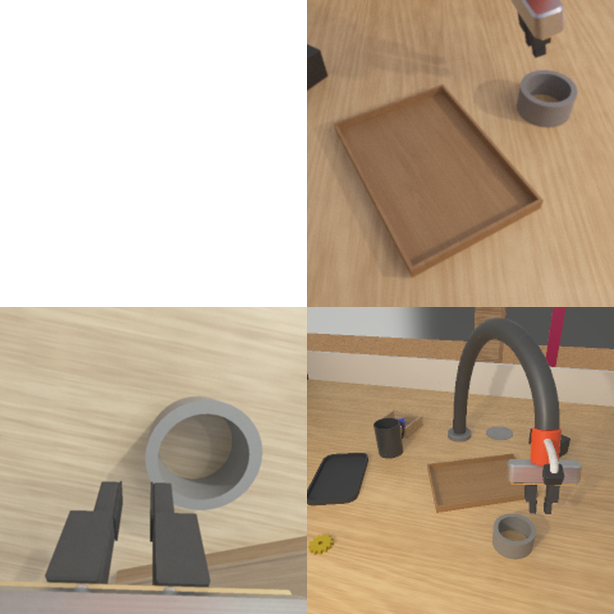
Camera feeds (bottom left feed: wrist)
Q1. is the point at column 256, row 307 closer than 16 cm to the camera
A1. No

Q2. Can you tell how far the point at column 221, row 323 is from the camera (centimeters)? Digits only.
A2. 21.3

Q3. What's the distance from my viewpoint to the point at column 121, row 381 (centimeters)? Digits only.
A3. 22.9

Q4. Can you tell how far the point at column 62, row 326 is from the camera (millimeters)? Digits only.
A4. 214

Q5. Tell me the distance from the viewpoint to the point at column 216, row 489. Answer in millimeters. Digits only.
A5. 226

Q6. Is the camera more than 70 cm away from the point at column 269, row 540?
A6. No

